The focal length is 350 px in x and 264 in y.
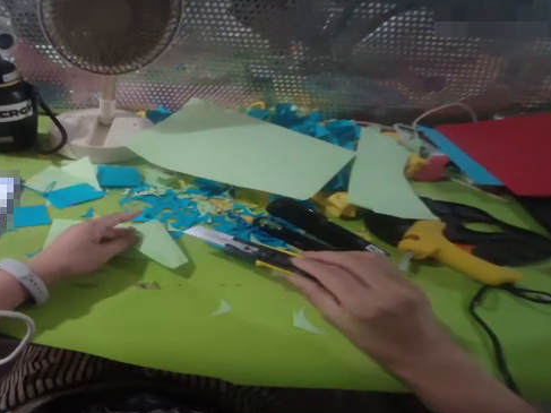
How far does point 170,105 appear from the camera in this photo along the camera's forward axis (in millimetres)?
715

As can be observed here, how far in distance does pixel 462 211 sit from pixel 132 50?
561mm

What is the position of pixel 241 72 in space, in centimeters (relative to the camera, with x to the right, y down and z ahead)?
(-9.6, -46.9, 105.2)

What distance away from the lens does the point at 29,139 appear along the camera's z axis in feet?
1.605

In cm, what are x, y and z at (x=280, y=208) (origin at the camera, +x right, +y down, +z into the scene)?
(0.4, 0.4, 47.0)

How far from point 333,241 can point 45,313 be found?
33.8 cm

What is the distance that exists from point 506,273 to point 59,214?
50.6 centimetres

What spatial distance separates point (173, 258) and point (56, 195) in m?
0.220

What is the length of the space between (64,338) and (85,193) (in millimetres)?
278

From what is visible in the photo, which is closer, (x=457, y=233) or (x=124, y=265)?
(x=124, y=265)

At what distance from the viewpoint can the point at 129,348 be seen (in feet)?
0.912

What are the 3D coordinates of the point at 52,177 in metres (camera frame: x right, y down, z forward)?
(-0.310, -0.066, 0.459)

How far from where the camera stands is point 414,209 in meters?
0.599

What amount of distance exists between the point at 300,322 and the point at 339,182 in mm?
318

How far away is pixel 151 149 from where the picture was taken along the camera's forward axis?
1.845 ft

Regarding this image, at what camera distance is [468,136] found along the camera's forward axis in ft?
2.812

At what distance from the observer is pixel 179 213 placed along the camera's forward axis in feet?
1.567

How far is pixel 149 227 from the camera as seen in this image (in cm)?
39.7

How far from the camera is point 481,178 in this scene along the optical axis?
2.462 ft
